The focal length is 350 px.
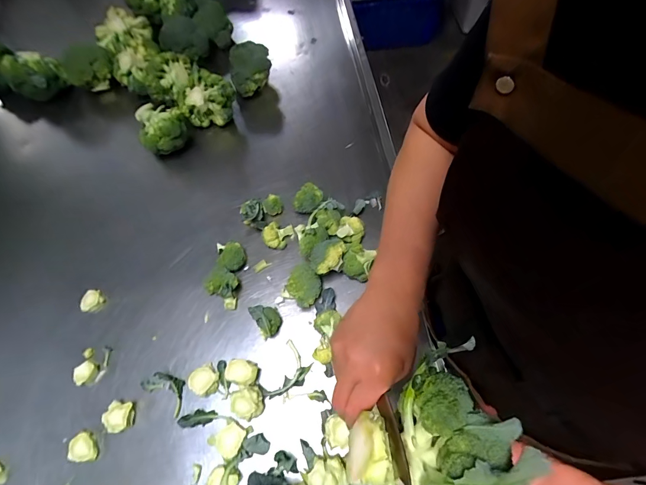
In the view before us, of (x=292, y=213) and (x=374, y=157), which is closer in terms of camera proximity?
(x=292, y=213)

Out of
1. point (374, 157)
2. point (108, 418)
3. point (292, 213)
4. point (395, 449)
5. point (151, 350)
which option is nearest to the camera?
point (395, 449)

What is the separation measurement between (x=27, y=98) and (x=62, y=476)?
2.749ft

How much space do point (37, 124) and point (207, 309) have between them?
2.262 ft

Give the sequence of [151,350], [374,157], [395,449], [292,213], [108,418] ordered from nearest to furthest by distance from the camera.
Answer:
[395,449], [108,418], [151,350], [292,213], [374,157]

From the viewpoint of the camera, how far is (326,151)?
0.797 meters

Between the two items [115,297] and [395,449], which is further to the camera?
[115,297]

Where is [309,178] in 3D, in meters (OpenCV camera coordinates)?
(-0.031, -0.145, 0.780)

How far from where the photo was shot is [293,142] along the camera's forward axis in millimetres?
801

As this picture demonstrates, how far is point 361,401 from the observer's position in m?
0.288

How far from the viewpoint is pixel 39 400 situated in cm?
59.5

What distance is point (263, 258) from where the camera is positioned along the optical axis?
685mm

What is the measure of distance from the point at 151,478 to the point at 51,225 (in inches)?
22.32

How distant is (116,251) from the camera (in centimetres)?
71.9

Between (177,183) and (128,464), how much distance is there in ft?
1.749

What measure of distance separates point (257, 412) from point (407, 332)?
369 millimetres

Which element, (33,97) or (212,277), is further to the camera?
(33,97)

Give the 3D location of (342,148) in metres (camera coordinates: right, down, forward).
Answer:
(0.046, -0.219, 0.800)

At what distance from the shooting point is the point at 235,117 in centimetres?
82.7

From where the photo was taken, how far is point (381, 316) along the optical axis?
311mm

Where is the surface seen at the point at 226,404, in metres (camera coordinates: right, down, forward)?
(-0.162, 0.273, 0.584)

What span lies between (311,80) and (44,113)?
67.7 cm

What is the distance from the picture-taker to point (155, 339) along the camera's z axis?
625 mm
